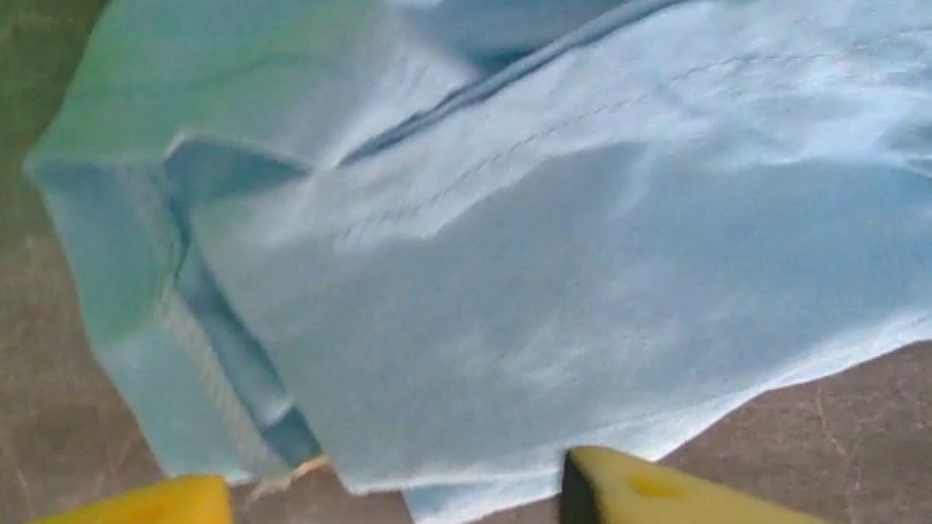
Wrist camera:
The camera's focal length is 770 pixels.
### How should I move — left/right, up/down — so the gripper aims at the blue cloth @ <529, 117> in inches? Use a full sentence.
To line the gripper up with the blue cloth @ <529, 117>, it should move 0.9 inches right and 1.1 inches up.

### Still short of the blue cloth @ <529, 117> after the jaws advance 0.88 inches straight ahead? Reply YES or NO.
YES

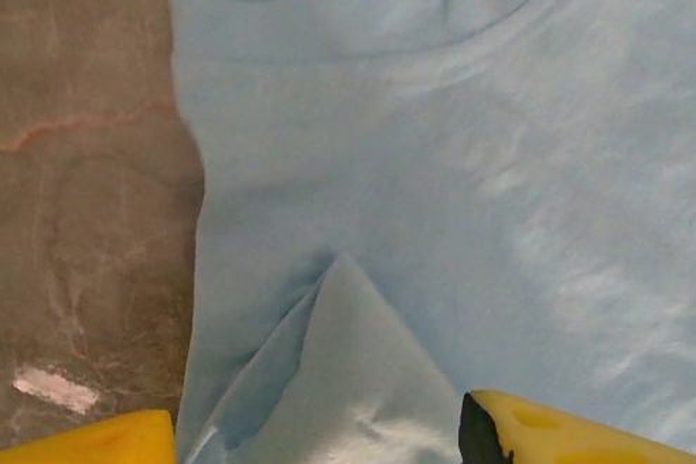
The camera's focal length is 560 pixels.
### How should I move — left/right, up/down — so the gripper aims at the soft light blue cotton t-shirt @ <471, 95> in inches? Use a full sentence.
To line the gripper up with the soft light blue cotton t-shirt @ <471, 95>, it should move 1.6 inches right and 1.4 inches up.

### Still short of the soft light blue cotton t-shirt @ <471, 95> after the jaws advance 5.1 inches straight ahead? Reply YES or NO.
NO

